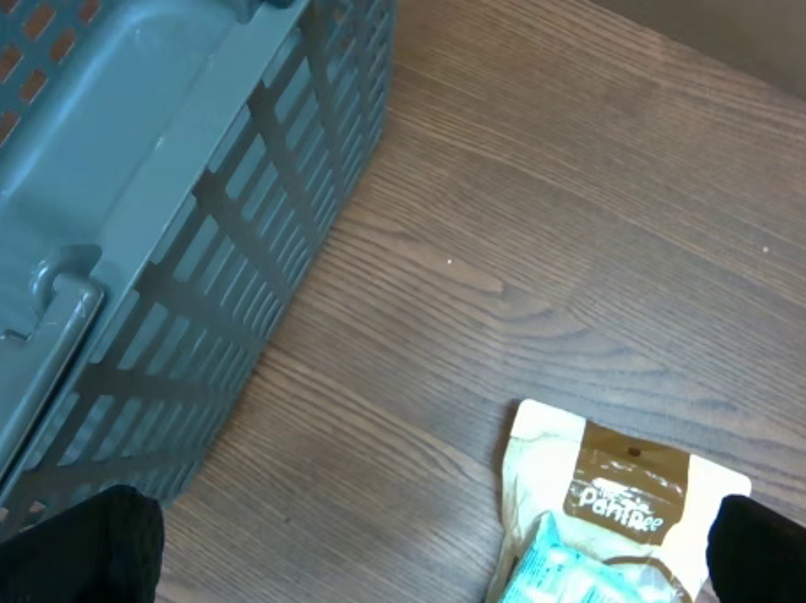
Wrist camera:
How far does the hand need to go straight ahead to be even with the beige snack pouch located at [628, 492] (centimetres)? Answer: 20.1 cm
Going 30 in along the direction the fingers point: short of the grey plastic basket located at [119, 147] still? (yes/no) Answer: No
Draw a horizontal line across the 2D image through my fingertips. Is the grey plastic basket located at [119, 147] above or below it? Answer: Above
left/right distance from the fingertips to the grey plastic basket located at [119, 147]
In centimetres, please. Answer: Left: 23.3 cm
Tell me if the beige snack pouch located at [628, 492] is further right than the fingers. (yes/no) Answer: Yes
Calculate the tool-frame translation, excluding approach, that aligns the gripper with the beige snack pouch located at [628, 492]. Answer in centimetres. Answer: Right: 12.4 cm, down: 18.1 cm
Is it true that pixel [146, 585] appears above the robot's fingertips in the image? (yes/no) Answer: No
